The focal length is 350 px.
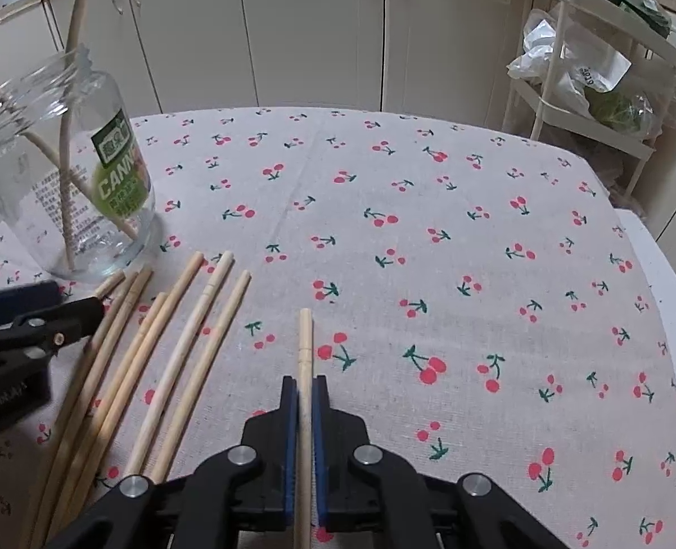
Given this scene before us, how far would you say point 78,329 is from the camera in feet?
0.382

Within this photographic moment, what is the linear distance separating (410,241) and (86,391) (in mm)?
176

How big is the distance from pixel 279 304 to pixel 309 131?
6.08 inches

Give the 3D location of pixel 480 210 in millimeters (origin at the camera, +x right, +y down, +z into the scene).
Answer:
(86, -39, 193)

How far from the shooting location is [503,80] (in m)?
0.742

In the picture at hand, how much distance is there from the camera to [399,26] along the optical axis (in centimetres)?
71.1

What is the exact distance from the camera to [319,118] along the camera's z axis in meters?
0.260

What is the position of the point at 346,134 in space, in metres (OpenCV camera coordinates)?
(0.008, -0.105, 0.244)

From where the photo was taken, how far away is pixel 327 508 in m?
0.060

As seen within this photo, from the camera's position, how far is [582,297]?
15.4cm

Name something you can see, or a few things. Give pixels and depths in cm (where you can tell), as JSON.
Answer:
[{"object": "white wire rack", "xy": [549, 77]}, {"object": "cherry-print tablecloth", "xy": [415, 220], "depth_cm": 18.7}, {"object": "clear glass jar", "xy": [22, 181]}, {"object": "single chopstick", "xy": [304, 344], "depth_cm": 14.0}]

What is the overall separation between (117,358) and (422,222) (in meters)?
0.171

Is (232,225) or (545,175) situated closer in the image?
(232,225)

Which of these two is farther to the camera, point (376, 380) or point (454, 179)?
point (454, 179)

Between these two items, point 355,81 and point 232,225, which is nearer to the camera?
point 232,225

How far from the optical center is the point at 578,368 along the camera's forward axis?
0.426 ft

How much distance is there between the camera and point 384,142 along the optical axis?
0.236 metres

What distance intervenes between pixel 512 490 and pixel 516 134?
93.8 cm
